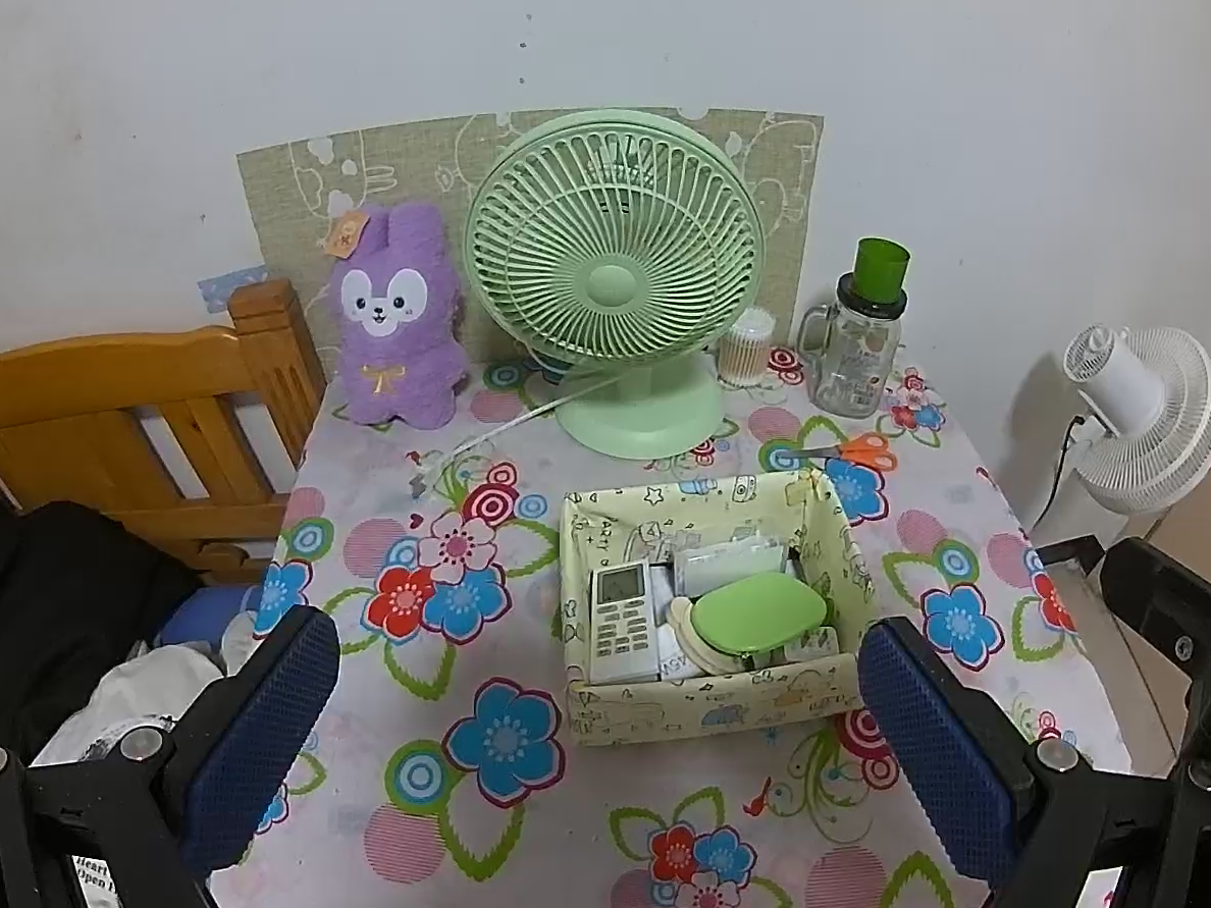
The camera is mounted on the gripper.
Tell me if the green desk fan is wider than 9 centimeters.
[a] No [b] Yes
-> [b] Yes
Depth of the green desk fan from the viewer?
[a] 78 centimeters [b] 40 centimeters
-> [b] 40 centimeters
